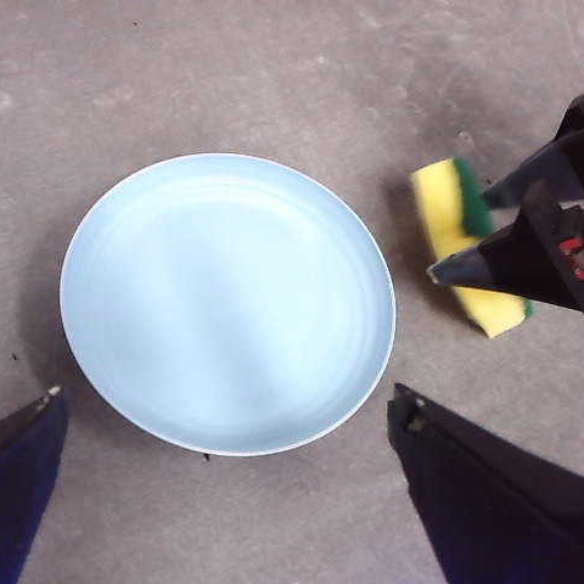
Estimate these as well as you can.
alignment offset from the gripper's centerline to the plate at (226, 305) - 0.2 centimetres to the left, then 5.8 centimetres down.
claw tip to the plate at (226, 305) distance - 21.8 centimetres.
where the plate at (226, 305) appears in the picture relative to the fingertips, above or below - Above.
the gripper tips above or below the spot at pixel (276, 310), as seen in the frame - Below.
